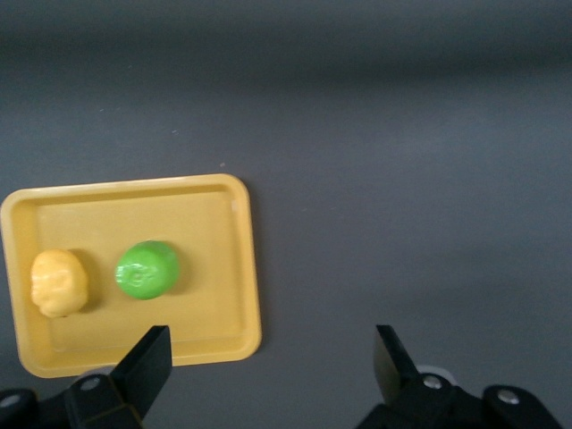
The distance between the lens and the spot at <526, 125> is 51 cm.
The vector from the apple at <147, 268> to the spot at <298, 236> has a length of 21 cm.
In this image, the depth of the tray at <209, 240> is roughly 50 cm.
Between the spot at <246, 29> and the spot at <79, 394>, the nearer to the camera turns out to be the spot at <79, 394>.
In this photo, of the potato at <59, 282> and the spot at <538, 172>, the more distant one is the spot at <538, 172>.
